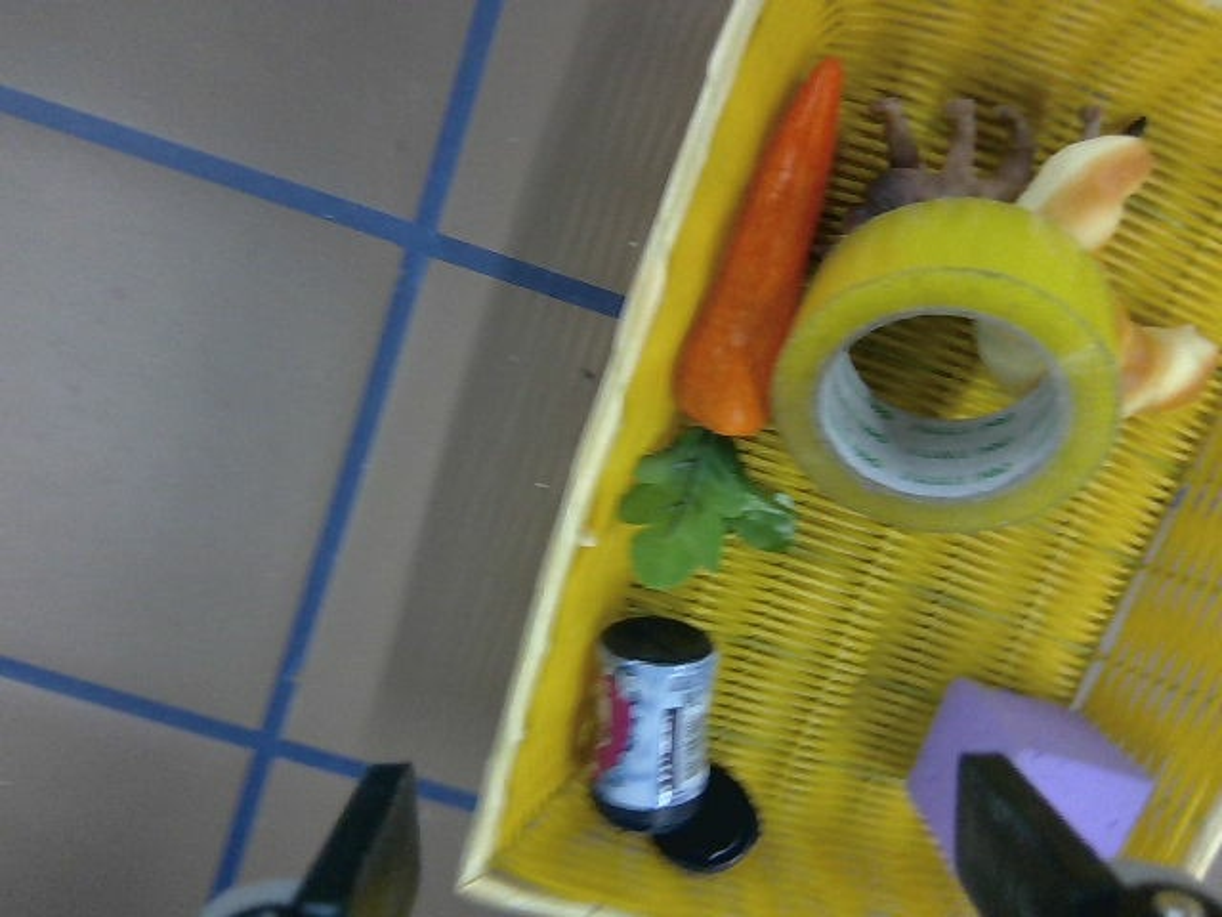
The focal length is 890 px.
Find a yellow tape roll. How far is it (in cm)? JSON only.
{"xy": [978, 258], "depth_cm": 27.5}
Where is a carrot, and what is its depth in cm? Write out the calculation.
Pixel: (732, 348)
Endpoints: (712, 430), (805, 80)
Size in pixels = sqrt((805 - 712)**2 + (430 - 80)**2) = 362 px
Real size ~ 13.4 cm
Depth = focal length * real size / size in pixels = 890 * 13.4 / 362 = 32.9 cm
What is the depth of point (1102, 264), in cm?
36.5
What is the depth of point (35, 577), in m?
0.394
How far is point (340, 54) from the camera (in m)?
0.345
